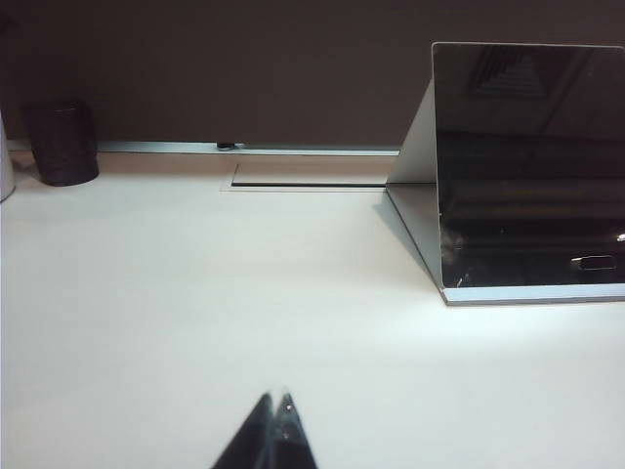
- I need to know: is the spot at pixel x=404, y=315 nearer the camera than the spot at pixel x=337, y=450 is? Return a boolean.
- False
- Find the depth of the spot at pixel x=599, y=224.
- 425 mm.
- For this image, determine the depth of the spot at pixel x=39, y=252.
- 445 mm.
